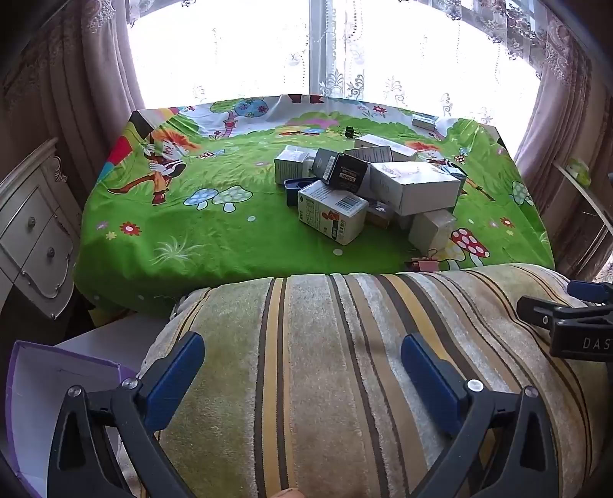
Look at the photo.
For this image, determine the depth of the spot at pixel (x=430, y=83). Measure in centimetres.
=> I'd say 52.9 cm.
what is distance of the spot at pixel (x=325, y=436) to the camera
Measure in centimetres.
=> Estimated at 7.8 cm.
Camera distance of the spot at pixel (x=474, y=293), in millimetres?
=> The depth is 134 mm.
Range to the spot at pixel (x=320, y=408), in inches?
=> 3.5 in, roughly.
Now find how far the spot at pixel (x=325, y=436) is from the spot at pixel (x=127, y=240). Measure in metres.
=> They're about 0.300 m apart.
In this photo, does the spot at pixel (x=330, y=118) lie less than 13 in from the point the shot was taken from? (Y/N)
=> N.
